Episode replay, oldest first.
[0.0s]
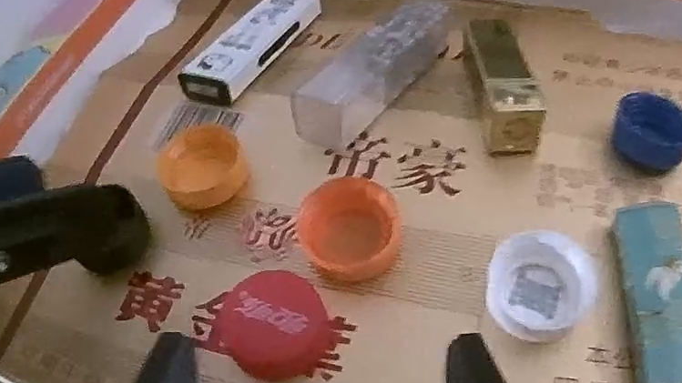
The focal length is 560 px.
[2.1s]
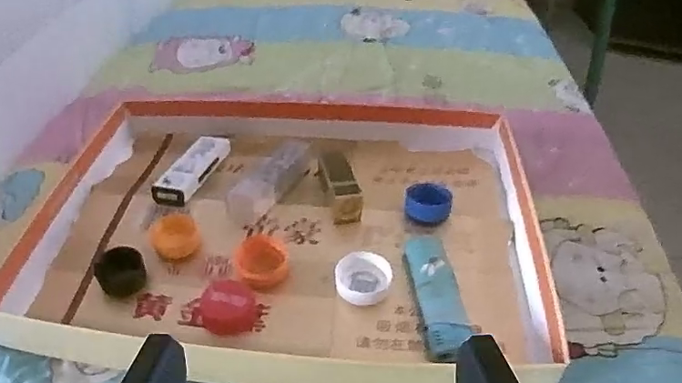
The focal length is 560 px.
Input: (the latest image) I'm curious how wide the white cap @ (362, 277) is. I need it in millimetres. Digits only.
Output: 32
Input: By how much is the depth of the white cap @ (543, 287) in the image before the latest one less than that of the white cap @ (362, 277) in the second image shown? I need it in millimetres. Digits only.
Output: 163
